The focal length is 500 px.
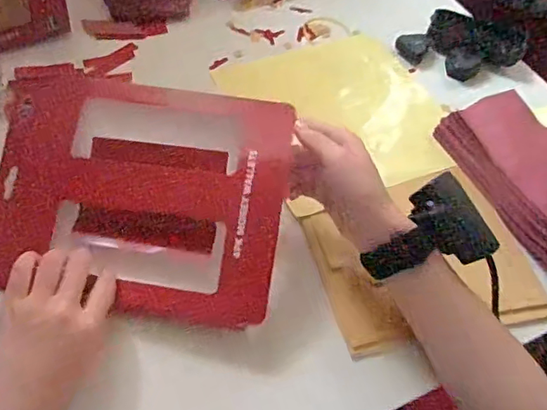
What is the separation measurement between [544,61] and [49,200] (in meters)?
1.405

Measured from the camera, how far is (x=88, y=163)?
16.99 inches

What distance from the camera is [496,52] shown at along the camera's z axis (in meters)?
0.675

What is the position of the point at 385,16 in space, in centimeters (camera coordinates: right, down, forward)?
(13.6, -24.0, 67.6)

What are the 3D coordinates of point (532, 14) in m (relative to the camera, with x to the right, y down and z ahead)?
(0.637, -0.479, 1.399)

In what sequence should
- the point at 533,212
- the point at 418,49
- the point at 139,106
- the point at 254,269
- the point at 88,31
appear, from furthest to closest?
the point at 418,49
the point at 88,31
the point at 533,212
the point at 139,106
the point at 254,269

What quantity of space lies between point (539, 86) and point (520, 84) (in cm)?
2.6

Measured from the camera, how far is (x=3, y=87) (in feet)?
1.583

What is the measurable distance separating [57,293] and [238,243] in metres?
0.145

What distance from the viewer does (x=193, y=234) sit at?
418 millimetres

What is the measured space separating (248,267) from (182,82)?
26.9cm

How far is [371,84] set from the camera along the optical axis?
626 mm

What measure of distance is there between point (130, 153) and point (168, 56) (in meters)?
0.198

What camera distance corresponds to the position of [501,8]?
142.1cm

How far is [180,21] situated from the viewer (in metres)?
0.619

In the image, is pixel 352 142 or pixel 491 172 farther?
pixel 491 172

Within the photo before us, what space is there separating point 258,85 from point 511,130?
0.269 m

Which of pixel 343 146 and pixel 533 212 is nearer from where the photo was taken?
pixel 343 146

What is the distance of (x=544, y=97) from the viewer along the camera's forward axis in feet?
2.191

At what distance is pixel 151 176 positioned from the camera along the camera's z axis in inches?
17.10

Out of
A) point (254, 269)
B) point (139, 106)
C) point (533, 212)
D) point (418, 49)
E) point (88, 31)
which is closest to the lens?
point (254, 269)

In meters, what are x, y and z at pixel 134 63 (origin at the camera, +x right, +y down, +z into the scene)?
(-0.166, -0.165, 0.570)

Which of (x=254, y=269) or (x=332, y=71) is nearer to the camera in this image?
(x=254, y=269)
